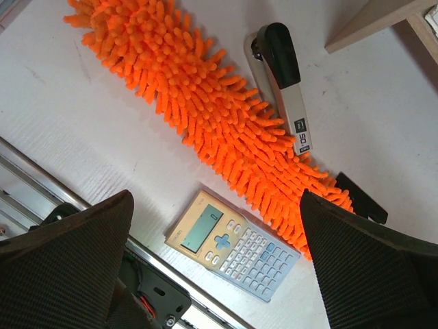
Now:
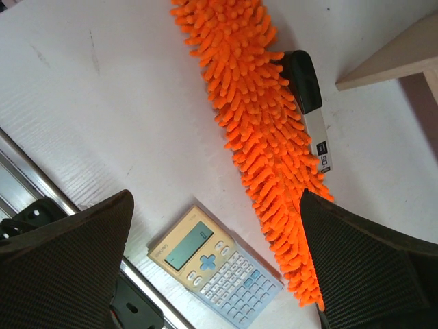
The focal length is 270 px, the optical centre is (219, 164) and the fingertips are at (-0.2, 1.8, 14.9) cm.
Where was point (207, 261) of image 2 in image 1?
[222, 240]
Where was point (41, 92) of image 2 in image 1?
[42, 108]
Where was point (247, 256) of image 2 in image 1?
[259, 230]
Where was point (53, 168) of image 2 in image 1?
[66, 176]
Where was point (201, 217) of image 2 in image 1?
[209, 200]
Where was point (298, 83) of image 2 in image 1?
[278, 57]
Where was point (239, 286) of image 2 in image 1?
[256, 260]
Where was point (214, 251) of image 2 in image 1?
[227, 230]
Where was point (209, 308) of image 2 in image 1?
[231, 284]
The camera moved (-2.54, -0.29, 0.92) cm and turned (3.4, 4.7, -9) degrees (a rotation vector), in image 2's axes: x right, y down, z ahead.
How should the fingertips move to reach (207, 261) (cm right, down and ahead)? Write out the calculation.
Same point in image 1: (222, 240)
Lens distortion: small
Without the rotation = (222, 240) rotated by (-3.4, -4.7, 9) degrees = (186, 256)
Disparity in x = 186 - 207 = -21 px
Pixels from centre = 186 - 219 = -33 px
Depth = (focal length * move right - pixels from centre * move ahead) / disparity = (270 * (-2.54) - (-33) * 0.92) / (-21) = (-685.8 - (-30.36)) / (-21) = -655.44 / (-21) = 31.2 cm
Right of the camera = (x - centre x) * depth / focal length = (207 - 219) * 31.2 / 270 = -1.4 cm
Down from the camera = (y - centre y) * depth / focal length = (261 - 164) * 31.2 / 270 = 11.2 cm
From the fingertips = (right, down, depth) - fingertips = (-1.4, 11.2, 31.2) - (-0.2, 1.8, 14.9) = (-1.2, 9.4, 16.3) cm
Between the fingers? no
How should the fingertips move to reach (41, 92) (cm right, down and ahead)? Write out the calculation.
Same point in image 1: (42, 108)
Lens distortion: small
Without the rotation = (42, 108) rotated by (-3.4, -4.7, 9) degrees = (22, 92)
Disparity in x = 22 - 41 = -19 px
Pixels from centre = 22 - 219 = -197 px
Depth = (focal length * move right - pixels from centre * move ahead) / disparity = (270 * (-2.54) - (-197) * 0.92) / (-19) = (-685.8 - (-181.24)) / (-19) = -504.56 / (-19) = 26.6 cm
Right of the camera ≈ -17.8 cm
Down from the camera ≈ -7.1 cm
From the fingertips = (right, down, depth) - fingertips = (-17.8, -7.1, 26.6) - (-0.2, 1.8, 14.9) = (-17.6, -8.9, 11.7) cm
Between the fingers? no
